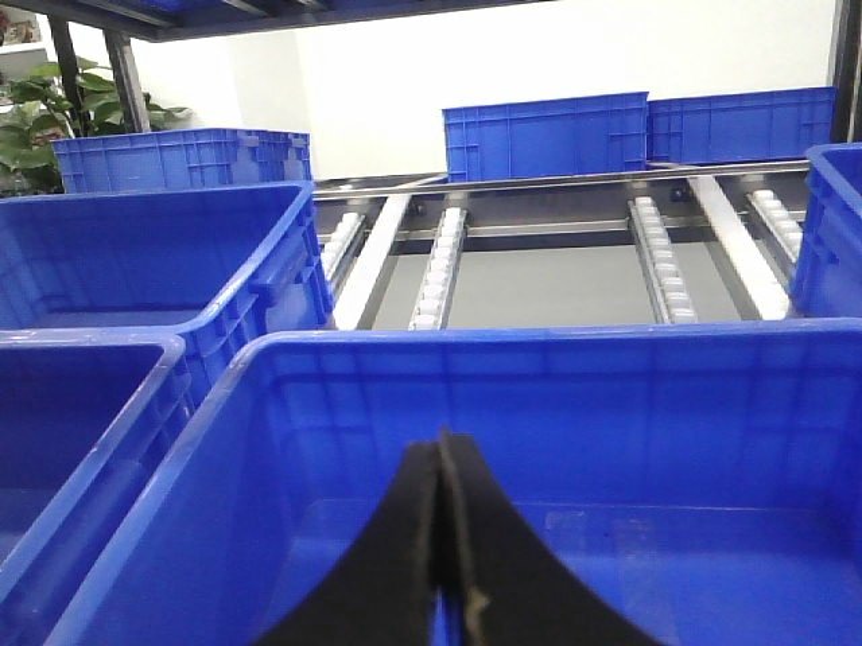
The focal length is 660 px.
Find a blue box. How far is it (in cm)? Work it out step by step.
Position in the image: (582, 135)
Endpoints: (445, 145), (644, 131)
Apparent span = √((644 - 445)² + (145 - 131)²) = 199 px
Physical span ≈ 40.1 cm
Depth = focal length × physical span / apparent span = 660 × 40.1 / 199 = 133.0 cm
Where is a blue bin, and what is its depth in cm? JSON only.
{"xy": [680, 460], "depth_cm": 47.4}
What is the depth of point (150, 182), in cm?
150.2
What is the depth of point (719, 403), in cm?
44.4
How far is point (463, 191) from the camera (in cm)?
107.3
